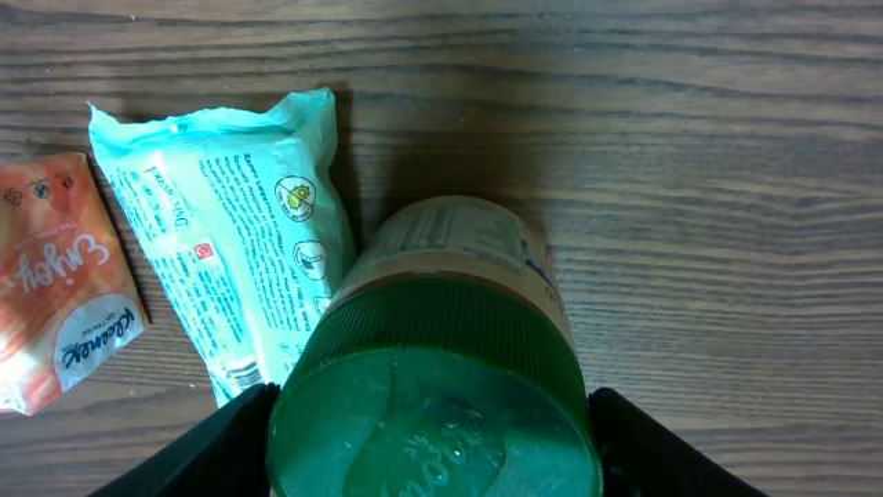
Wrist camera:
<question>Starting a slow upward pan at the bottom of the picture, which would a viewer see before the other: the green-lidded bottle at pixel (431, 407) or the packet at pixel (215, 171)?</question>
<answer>the green-lidded bottle</answer>
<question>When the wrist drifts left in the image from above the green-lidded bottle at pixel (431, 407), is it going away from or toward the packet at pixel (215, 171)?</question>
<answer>toward</answer>
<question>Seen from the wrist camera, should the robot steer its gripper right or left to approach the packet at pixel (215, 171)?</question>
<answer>left</answer>
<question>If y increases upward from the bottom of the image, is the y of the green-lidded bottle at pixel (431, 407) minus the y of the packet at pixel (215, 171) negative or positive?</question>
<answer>negative</answer>
